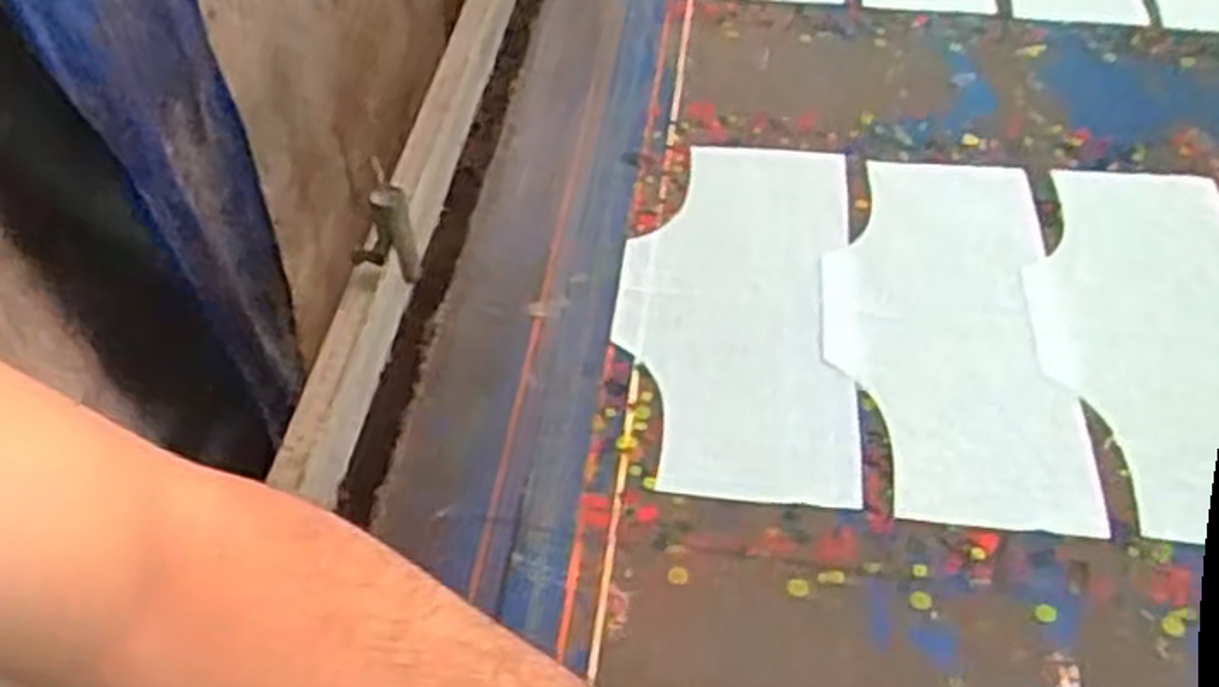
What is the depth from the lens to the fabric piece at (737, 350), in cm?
67.3
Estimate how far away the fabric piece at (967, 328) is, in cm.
68.1
